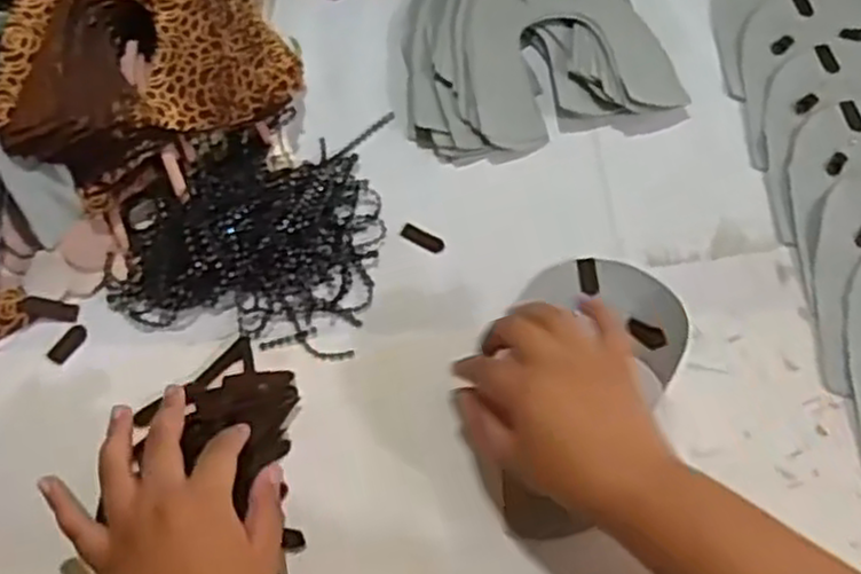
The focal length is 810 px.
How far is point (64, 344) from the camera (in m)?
0.51
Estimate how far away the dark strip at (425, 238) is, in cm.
54.9
